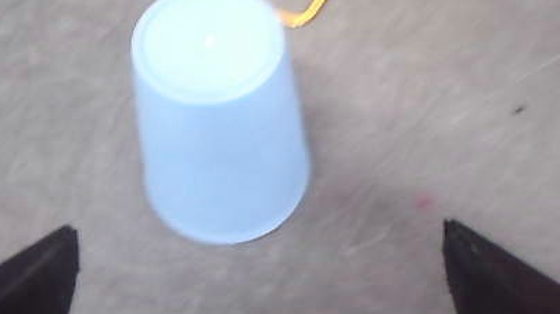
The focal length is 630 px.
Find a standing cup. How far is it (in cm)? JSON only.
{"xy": [215, 112], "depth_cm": 22.1}
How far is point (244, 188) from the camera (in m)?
0.263
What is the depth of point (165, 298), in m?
0.283
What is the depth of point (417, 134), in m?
0.326
